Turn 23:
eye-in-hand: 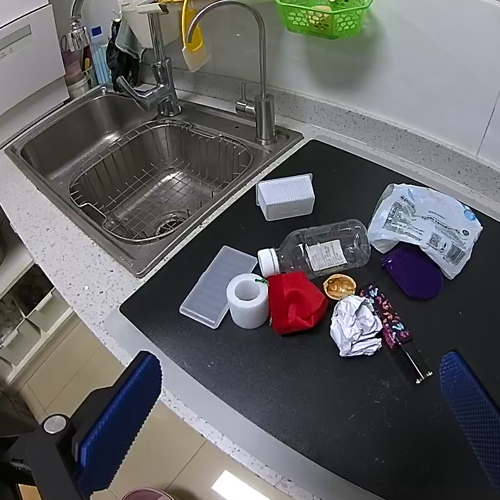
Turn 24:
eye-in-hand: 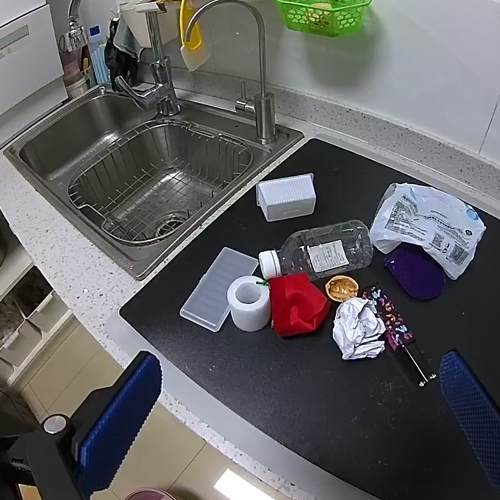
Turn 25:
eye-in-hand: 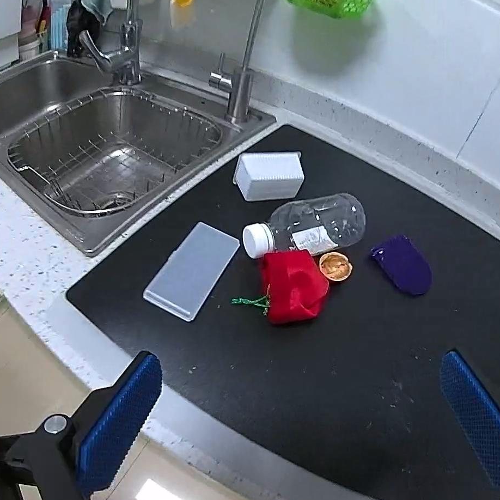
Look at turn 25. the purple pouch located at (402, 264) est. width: 7.8 centimeters
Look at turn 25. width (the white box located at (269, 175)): 5.8 centimeters
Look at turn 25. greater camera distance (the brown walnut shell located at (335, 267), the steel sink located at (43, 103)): the steel sink
